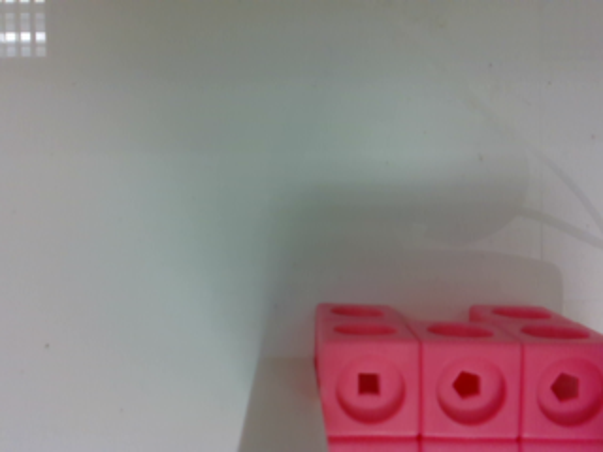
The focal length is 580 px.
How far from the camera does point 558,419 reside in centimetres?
11.0

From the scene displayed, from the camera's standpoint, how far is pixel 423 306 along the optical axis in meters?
0.144

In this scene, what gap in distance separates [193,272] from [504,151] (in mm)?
82

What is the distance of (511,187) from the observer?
144 millimetres

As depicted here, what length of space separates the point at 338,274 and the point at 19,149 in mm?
81

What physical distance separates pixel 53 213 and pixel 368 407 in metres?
0.086

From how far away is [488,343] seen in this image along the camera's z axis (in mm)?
109

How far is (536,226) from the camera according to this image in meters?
0.144

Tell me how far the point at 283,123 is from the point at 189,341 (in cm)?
5.8

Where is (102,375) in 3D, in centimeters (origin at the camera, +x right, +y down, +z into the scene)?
(-4.8, 3.6, 14.0)

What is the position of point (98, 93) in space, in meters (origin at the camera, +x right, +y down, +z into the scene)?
(-0.048, -0.031, 0.138)

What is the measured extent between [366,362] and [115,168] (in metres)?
0.076

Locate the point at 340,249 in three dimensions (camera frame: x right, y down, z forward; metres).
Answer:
(0.009, 0.006, 0.142)

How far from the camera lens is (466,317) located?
0.473ft

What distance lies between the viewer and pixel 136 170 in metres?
0.139

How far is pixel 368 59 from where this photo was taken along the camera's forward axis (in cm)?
14.1

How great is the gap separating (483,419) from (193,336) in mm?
69

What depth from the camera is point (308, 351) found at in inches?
5.60
